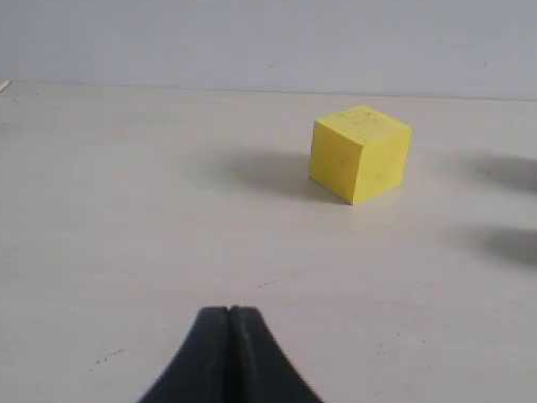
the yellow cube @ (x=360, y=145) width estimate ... 8 centimetres
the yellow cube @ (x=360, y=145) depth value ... 42 centimetres
